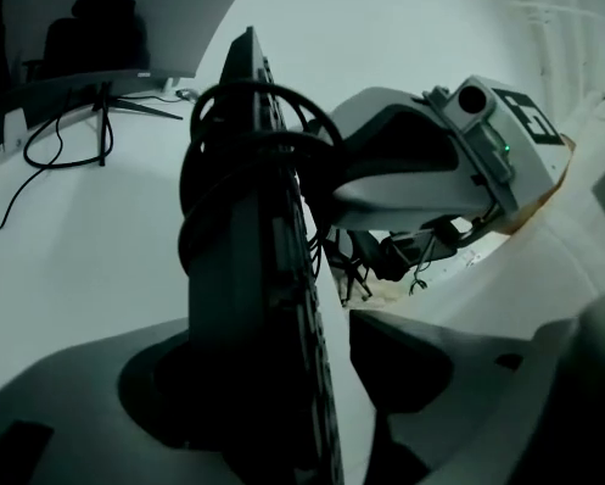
How far is the surface at (430, 190) from the surface at (293, 72), in mm? Answer in JSON.
Answer:
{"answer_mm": 1106}
Work out how far the surface at (293, 72) is from the camera's viewpoint. Report lengths in mm. Answer in JSON.
Answer:
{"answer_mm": 740}
What's the range from the camera to the surface at (376, 81), in mm? Answer in JSON.
Answer:
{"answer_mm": 838}
The surface at (376, 81) is how far from the surface at (144, 246), in mm? Answer in JSON.
Answer:
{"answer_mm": 1357}
How far do you reckon the surface at (427, 196) is from the surface at (398, 189), in mm? Answer in JSON.
Answer:
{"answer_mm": 19}
Looking from the camera, how much further away is the surface at (144, 246) than the surface at (427, 196), in mm? Answer in JSON.
Answer:
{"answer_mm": 84}
Camera-to-surface at (348, 111) range, in mm? Answer in JSON.
Answer:
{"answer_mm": 84}
